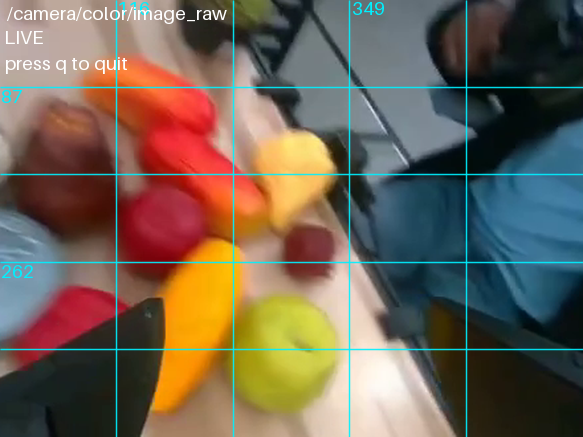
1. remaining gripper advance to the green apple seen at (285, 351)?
12.1 cm
